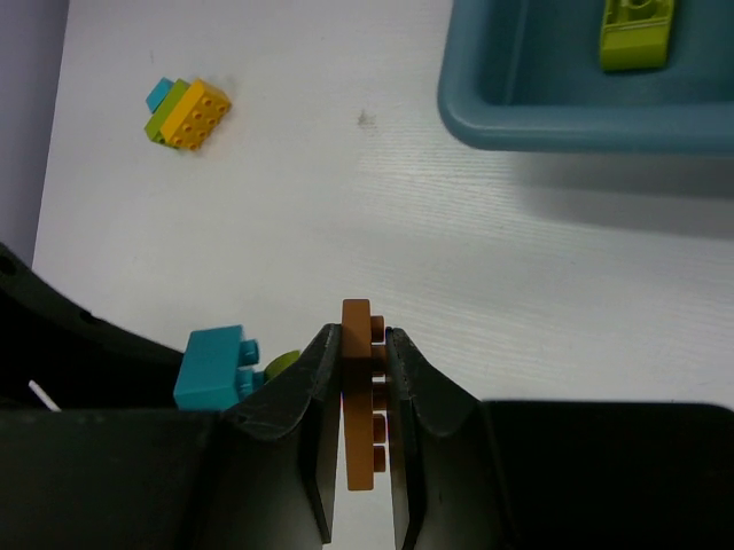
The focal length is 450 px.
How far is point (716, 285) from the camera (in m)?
0.23
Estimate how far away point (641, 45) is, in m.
0.24
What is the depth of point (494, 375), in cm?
29.0
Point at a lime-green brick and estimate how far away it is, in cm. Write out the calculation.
Position in the image: (164, 109)
Opposite edges: (153, 141), (176, 80)
Apparent span = √((176 − 153)² + (141 − 80)²) = 65 px
Actual span ≈ 6.1 cm
Distance from the camera = focal length × actual span ÷ apparent span = 450 × 6.1 ÷ 65 = 42.2 cm
